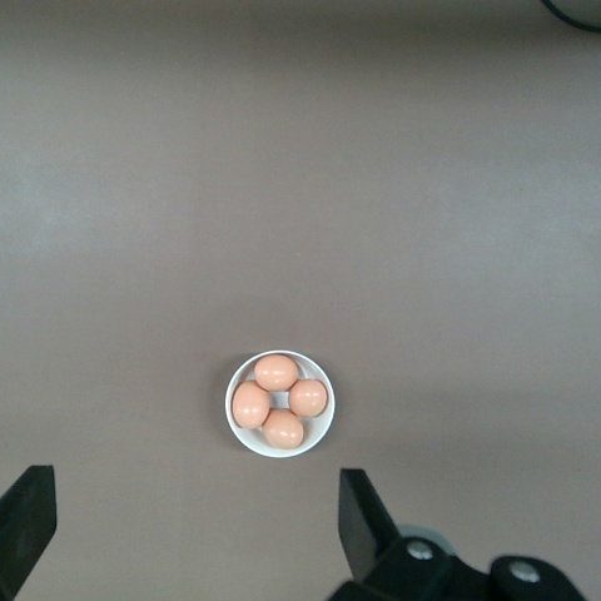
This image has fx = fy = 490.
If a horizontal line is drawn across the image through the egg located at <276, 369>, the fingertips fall below it.
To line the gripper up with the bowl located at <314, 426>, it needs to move 10 centimeters to the right.
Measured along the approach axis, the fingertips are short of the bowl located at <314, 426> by 36 centimeters.
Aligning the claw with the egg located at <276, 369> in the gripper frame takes 6 centimeters to the right and 5 centimeters down.
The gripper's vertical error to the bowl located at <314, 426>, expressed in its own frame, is 12 centimeters down.
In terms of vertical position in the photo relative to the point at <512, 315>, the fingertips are further down.
